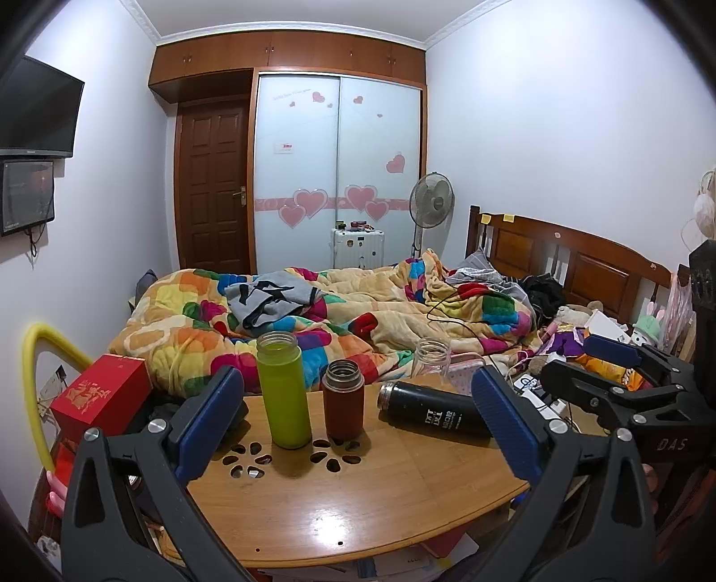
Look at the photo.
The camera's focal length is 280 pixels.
### Along the viewing direction, how far away is the green cup located at (x=283, y=389)? Don't use digits.
Thirty-three centimetres

### What's the grasp width for the brown cup located at (x=343, y=399)? Don't use digits.
Six centimetres

### please estimate depth for the black flask located at (x=436, y=413)
Don't use digits.
Thirty-nine centimetres

